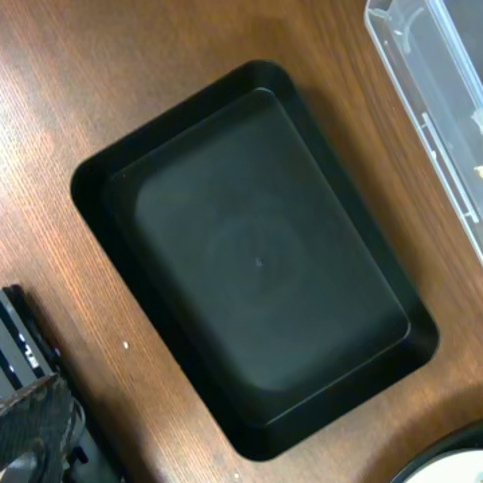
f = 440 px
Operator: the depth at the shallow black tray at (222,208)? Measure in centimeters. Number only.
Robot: 36.5
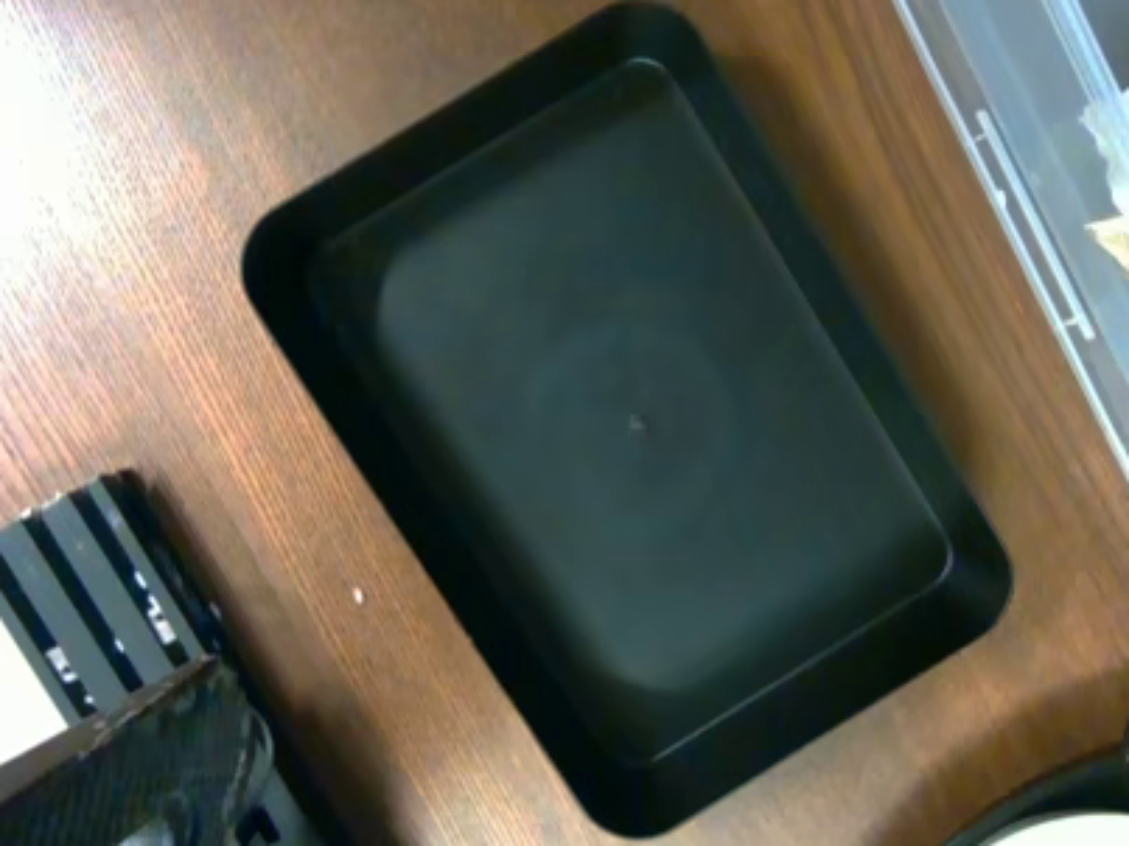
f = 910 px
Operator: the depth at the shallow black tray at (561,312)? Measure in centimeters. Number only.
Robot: 36.5
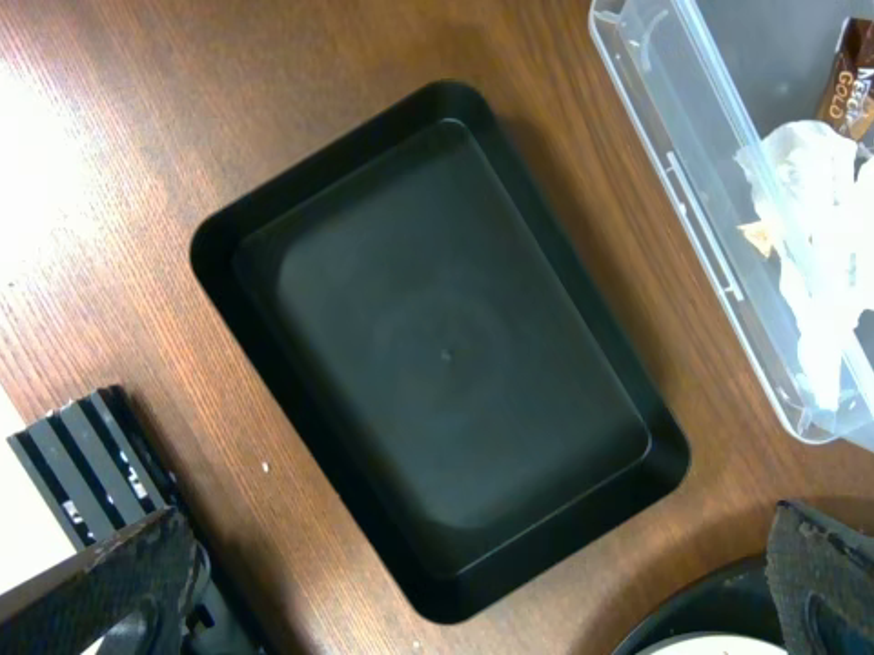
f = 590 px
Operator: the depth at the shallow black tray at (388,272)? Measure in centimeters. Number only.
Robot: 36.2
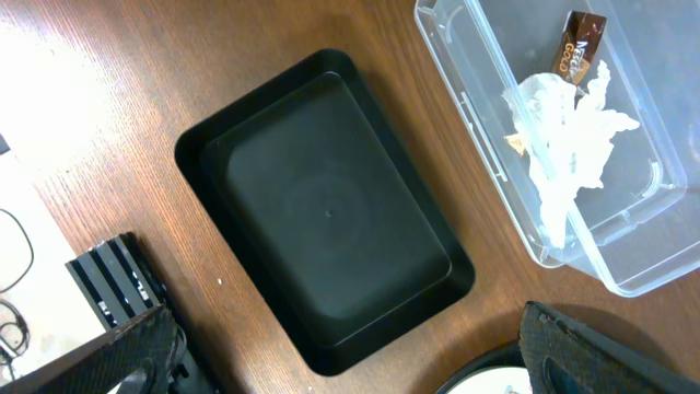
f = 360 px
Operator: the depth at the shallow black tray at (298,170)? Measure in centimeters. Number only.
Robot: 36.5
